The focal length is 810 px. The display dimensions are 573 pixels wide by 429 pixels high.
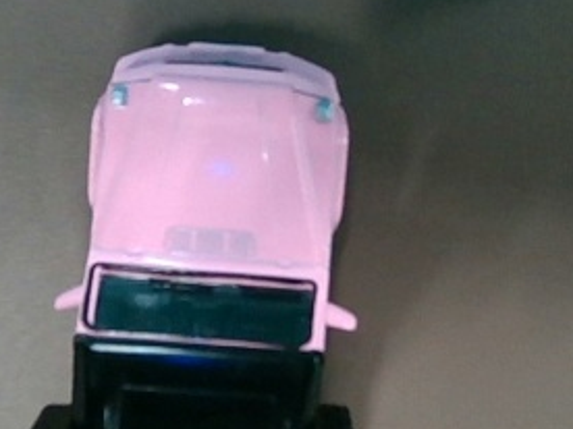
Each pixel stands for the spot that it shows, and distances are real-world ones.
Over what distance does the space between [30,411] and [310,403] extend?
0.085m

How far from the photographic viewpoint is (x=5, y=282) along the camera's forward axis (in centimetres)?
18.9

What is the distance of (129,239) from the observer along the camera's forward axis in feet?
0.468

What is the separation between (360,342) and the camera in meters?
0.199

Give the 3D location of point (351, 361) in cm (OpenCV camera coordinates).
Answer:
(1.6, 3.6, 19.9)

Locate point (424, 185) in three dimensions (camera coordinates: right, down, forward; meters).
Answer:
(0.033, -0.007, 0.192)

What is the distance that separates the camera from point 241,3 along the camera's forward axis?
18.1 cm

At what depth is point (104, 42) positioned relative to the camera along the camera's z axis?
0.180 meters

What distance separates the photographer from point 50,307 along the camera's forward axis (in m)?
0.191

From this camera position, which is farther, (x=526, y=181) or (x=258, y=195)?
(x=526, y=181)

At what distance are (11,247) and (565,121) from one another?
0.134 m

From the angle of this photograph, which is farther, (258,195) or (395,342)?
(395,342)

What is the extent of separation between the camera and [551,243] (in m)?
0.197

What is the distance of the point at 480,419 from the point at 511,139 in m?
0.070

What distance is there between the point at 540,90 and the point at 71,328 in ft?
0.409

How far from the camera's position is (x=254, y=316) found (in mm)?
143

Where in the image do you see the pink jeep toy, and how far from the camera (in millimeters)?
(216, 202), 144 millimeters
